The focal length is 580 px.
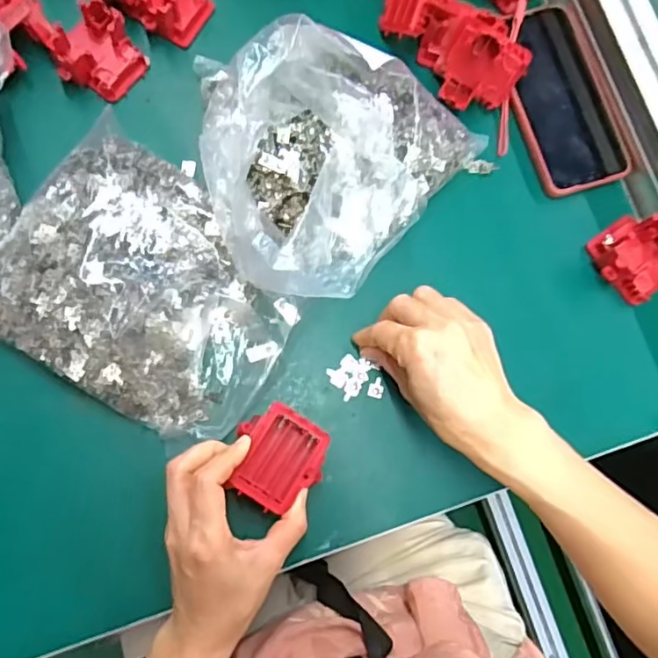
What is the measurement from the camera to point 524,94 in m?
0.516

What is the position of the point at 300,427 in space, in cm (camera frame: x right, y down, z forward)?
(-2.1, 6.9, 40.4)

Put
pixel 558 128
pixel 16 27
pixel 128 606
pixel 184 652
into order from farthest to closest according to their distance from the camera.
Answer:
pixel 558 128, pixel 16 27, pixel 128 606, pixel 184 652

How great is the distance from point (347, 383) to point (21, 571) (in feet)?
0.888

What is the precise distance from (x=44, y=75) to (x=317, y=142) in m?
0.225

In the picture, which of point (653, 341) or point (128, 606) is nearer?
point (128, 606)

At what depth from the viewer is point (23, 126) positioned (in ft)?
1.510

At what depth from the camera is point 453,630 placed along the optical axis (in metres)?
0.438

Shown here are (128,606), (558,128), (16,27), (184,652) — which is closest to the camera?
(184,652)

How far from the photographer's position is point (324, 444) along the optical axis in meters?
0.409

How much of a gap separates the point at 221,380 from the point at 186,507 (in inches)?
4.22

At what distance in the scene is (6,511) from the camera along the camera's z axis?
0.406 metres

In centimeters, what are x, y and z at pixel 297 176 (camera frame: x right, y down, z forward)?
(-2.6, -12.2, 47.1)

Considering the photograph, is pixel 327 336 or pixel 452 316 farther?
pixel 327 336

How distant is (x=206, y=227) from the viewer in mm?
436

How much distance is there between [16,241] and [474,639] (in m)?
0.446

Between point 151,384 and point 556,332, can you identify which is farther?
point 556,332

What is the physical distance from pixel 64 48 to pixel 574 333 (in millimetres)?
473

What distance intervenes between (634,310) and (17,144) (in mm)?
519

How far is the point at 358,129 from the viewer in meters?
0.448

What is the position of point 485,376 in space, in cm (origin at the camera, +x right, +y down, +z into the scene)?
(10.2, 3.1, 38.6)

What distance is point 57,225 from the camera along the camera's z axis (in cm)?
39.9

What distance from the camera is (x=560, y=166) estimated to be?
1.632ft
